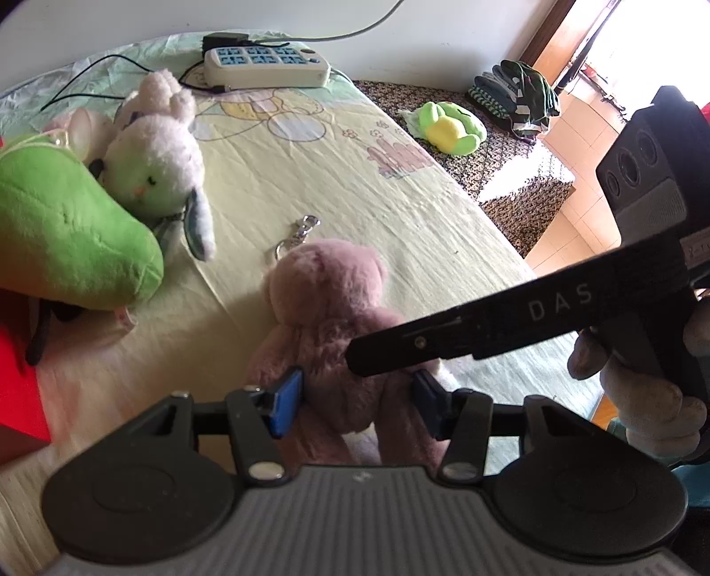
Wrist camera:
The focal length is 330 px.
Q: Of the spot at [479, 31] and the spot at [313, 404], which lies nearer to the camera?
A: the spot at [313, 404]
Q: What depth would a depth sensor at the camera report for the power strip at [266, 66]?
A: 33.1 cm
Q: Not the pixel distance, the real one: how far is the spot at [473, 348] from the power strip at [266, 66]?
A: 41.5 cm
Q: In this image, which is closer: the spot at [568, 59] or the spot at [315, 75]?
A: the spot at [315, 75]
